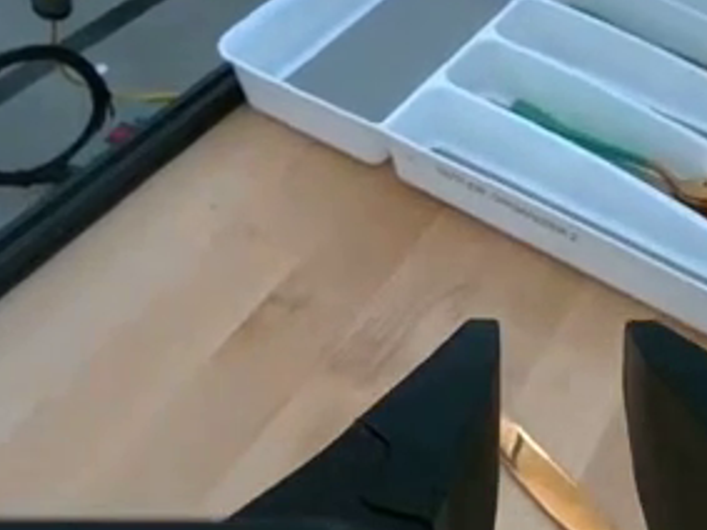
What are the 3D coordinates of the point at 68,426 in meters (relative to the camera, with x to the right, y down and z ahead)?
(-0.131, 0.075, 0.413)

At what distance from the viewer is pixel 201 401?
16.43 inches

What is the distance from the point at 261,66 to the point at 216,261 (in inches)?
5.90

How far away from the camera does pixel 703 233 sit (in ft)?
1.38

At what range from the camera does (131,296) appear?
1.503ft

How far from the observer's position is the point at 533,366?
1.371 feet

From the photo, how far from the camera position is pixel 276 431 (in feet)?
1.33

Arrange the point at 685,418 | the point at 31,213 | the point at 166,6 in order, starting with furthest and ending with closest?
1. the point at 166,6
2. the point at 31,213
3. the point at 685,418

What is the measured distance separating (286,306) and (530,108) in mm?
207

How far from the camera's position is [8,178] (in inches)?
62.51

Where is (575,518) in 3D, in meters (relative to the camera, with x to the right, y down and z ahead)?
(0.102, 0.117, 0.366)

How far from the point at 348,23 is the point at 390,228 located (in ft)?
0.63

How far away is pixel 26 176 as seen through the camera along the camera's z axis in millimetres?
1616

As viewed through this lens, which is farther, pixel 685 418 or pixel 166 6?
pixel 166 6

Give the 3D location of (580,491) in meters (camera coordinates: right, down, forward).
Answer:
(0.107, 0.107, 0.375)

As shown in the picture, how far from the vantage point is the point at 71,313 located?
45.3 cm

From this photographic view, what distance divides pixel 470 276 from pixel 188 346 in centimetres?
15.4

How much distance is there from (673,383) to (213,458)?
13.39 inches

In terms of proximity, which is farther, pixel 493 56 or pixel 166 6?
pixel 166 6

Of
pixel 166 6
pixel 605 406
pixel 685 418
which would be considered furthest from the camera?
pixel 166 6

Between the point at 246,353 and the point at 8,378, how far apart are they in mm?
112

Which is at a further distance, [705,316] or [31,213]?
[31,213]

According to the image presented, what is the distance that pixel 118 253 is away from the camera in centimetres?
47.7
